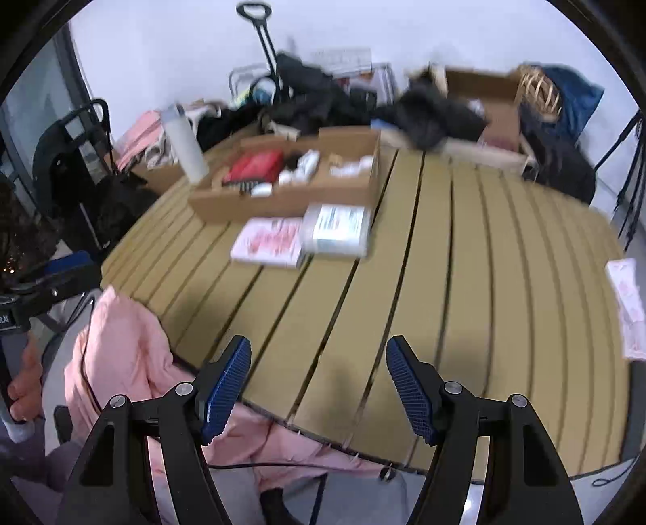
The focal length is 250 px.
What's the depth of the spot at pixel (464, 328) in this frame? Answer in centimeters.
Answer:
22.7cm
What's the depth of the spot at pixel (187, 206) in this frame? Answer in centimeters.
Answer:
48.8cm
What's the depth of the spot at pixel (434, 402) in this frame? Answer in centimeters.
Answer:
6.7cm
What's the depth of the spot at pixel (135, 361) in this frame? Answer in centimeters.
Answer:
20.7cm
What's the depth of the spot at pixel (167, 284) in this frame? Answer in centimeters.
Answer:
34.6cm
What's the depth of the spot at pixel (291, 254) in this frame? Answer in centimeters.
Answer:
31.0cm
